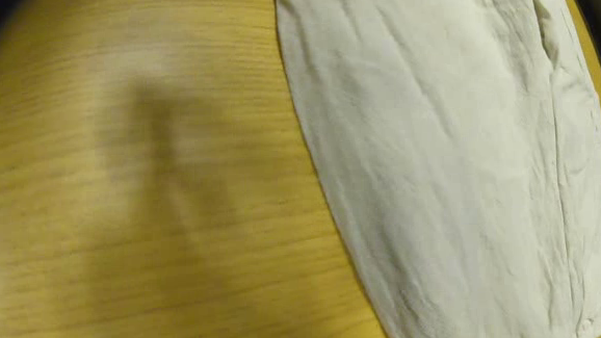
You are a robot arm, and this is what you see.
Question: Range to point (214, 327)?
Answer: 87 millimeters

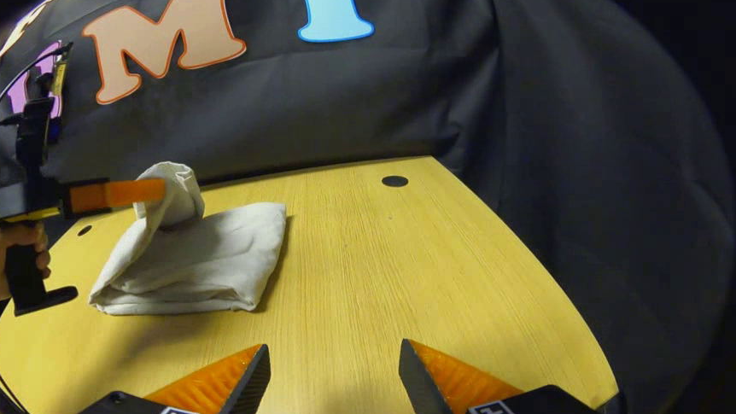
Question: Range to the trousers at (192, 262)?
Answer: 314 millimeters

